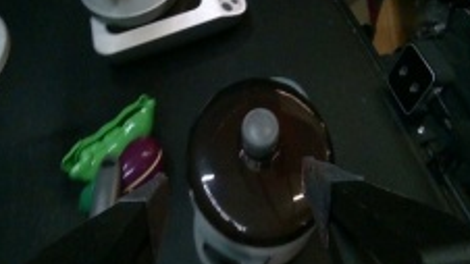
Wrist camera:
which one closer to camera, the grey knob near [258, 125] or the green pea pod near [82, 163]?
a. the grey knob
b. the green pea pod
a.
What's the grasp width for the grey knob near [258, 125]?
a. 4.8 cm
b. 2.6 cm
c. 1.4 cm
b.
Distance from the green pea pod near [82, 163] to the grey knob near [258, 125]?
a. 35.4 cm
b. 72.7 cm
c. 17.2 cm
c.
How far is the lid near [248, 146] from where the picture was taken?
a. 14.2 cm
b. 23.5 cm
b.
